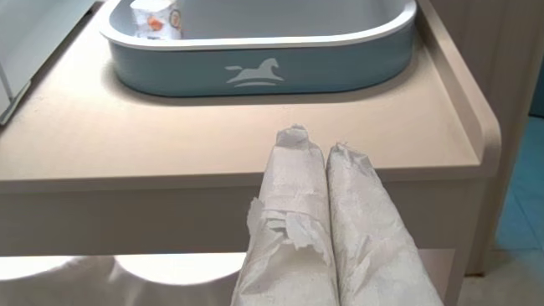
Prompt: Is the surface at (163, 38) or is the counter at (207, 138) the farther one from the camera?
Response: surface at (163, 38)

